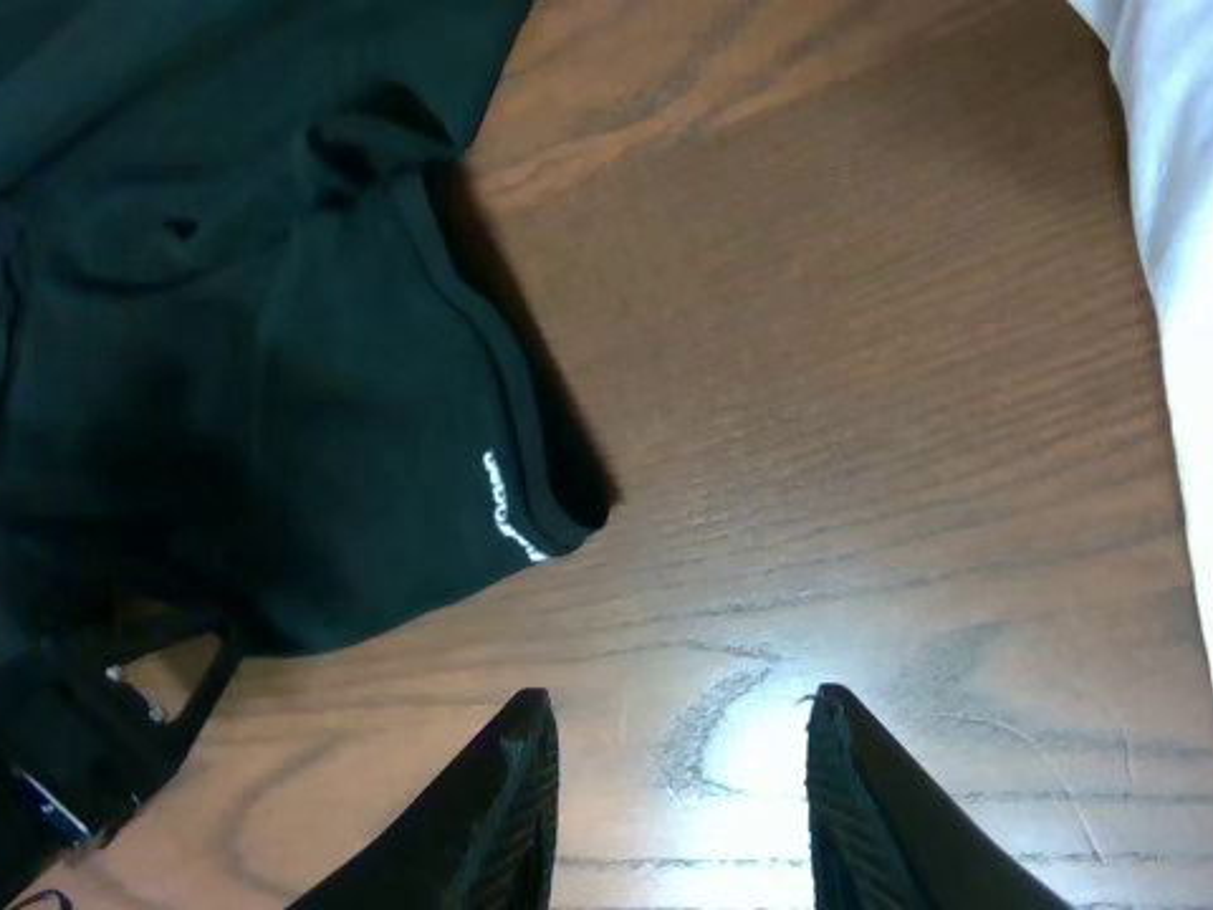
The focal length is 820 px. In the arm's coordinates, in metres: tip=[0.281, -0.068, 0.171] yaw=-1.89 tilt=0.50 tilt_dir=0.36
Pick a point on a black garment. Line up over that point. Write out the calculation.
Black garment: pixel (218, 418)
Going straight down, the gripper lands at: (864, 535)
Error right in the picture ≈ -0.270 m
Error up in the picture ≈ 0.036 m
Picture right, in the arm's axes = (cos(yaw), sin(yaw)) = (cos(-1.89), sin(-1.89)) = (-0.314, -0.949)
Picture up, in the arm's axes = (-sin(yaw), cos(yaw)) = (0.949, -0.314)
Move = error right · picture right + error up · picture up = -0.270 · (-0.314, -0.949) + 0.036 · (0.949, -0.314) = (0.119, 0.245) m
Target = tip + move = (0.281, -0.068) + (0.119, 0.245) = (0.400, 0.177) m
Length of the move = √(0.119² + 0.245²) = 0.272 m
Lined up to begin with (within 0.02 m)? 0.272 ≥ 0.02, so no
